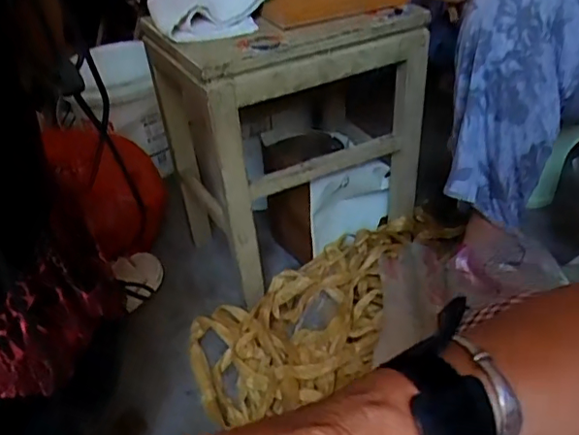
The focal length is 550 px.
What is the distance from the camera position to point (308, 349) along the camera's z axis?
0.81m

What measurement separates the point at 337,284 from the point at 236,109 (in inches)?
14.49

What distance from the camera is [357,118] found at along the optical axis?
43.33 inches

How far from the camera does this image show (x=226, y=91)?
0.69 meters

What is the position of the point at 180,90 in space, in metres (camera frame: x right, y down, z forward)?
(-0.168, -0.196, 0.857)

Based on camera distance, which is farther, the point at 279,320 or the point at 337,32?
the point at 279,320

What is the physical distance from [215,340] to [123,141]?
41.4 cm

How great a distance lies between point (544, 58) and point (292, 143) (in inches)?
17.08

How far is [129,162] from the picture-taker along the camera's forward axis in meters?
1.01

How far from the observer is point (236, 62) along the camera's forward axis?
67.9 cm

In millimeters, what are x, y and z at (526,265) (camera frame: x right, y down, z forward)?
(321, 65, 757)

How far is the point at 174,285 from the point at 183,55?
1.451 ft

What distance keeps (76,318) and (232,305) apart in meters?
0.42

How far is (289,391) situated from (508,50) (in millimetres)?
545

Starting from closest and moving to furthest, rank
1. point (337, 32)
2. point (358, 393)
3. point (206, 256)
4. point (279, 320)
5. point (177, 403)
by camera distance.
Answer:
point (358, 393), point (337, 32), point (177, 403), point (279, 320), point (206, 256)

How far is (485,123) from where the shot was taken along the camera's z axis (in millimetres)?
776

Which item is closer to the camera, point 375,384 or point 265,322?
point 375,384

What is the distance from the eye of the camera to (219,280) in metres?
1.02

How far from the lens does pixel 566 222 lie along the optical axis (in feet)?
3.29

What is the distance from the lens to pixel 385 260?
87.6 centimetres

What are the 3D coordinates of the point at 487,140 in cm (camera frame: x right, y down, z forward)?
(27.9, -10.9, 78.7)

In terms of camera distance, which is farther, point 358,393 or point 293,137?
point 293,137

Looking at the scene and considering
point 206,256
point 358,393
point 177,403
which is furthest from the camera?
point 206,256
